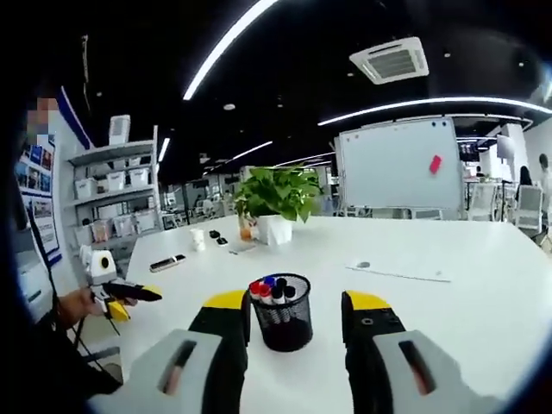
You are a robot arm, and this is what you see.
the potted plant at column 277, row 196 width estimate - 29.3 centimeters.
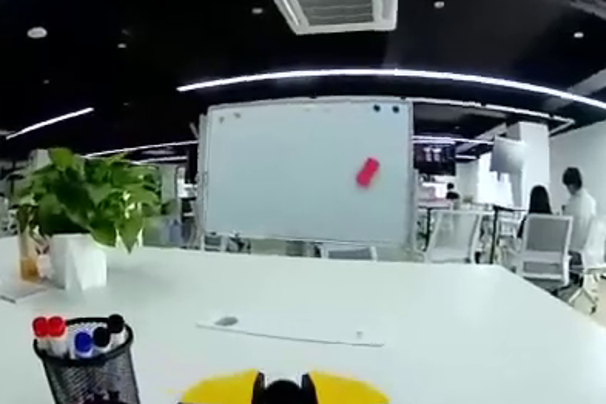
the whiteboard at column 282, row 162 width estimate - 60.2 centimeters.
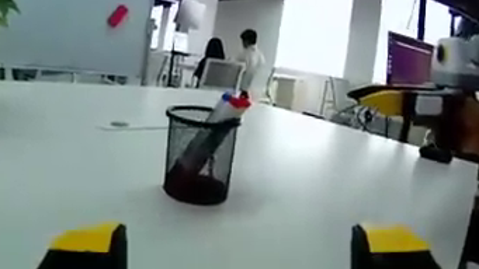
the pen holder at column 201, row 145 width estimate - 7.5 centimeters.
